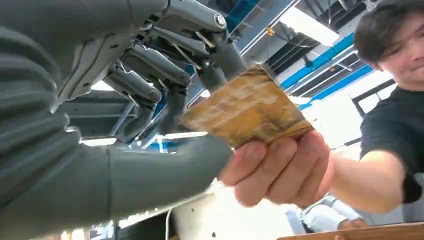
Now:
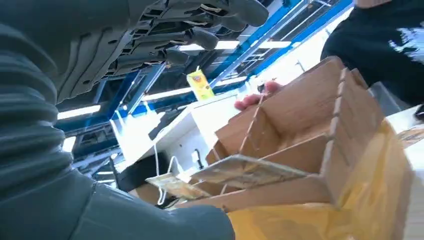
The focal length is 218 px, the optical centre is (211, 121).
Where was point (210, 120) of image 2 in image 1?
[237, 205]
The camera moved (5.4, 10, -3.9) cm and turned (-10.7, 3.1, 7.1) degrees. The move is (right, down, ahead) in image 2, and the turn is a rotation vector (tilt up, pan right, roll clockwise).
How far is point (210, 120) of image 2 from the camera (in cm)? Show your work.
In image 1: (237, 205)
Lens distortion: small
Corrected for the turn = (237, 205) rotated by (10.7, -3.1, -7.1) degrees = (231, 158)
Disparity in y = 158 − 120 = 38 px
Pixels from centre = 158 − 121 = 37 px
Depth = (focal length × move down − pixels from centre × move ahead) ÷ disparity = (218 × 10 − 37 × (-3.9)) ÷ 38 = (2180 − (-144.3)) ÷ 38 = 2324.3 ÷ 38 = 61.2 cm
